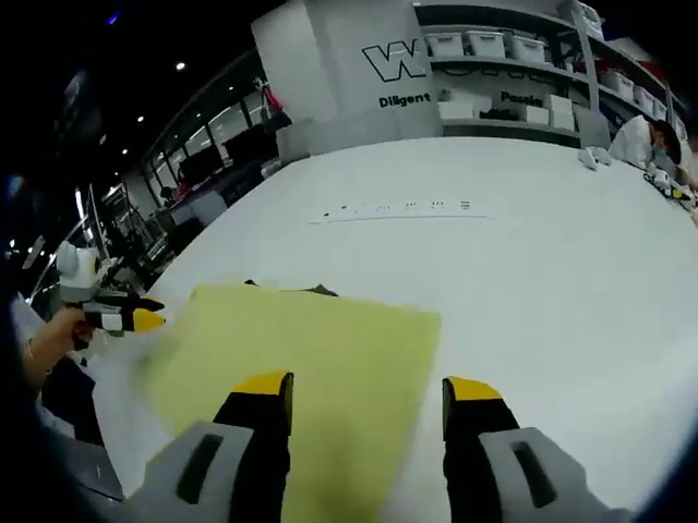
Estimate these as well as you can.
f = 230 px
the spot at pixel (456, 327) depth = 175mm
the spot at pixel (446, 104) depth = 1318mm
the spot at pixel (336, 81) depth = 1712mm
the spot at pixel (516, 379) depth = 126mm
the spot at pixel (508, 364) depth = 136mm
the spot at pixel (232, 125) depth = 2716mm
